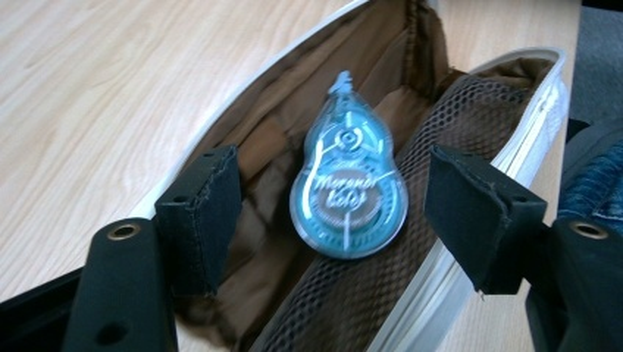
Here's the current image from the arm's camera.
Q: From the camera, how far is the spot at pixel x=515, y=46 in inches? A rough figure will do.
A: 11
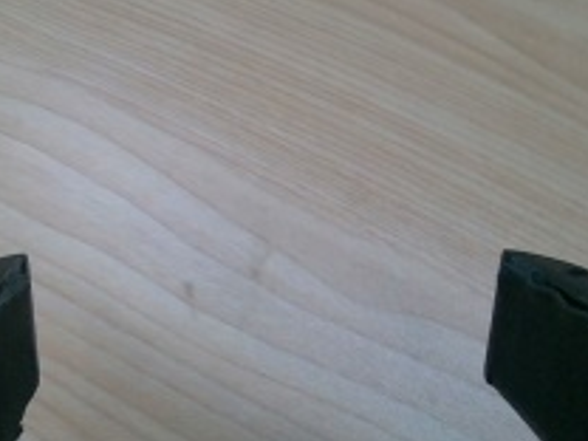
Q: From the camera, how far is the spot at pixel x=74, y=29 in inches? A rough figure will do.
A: 8
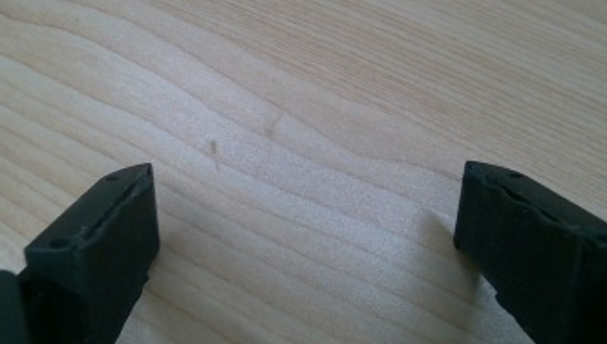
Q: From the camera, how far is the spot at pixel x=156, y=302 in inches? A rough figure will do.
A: 4
